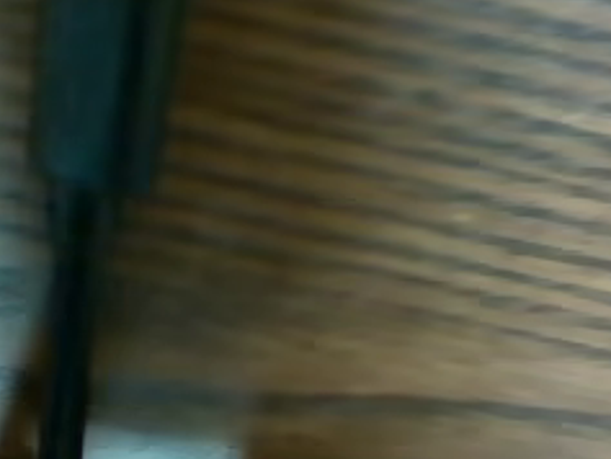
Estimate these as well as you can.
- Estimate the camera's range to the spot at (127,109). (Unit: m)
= 0.069
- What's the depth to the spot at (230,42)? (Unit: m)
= 0.073
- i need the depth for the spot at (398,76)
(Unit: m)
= 0.076
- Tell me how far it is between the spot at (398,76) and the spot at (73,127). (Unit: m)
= 0.028
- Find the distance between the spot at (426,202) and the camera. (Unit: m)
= 0.081
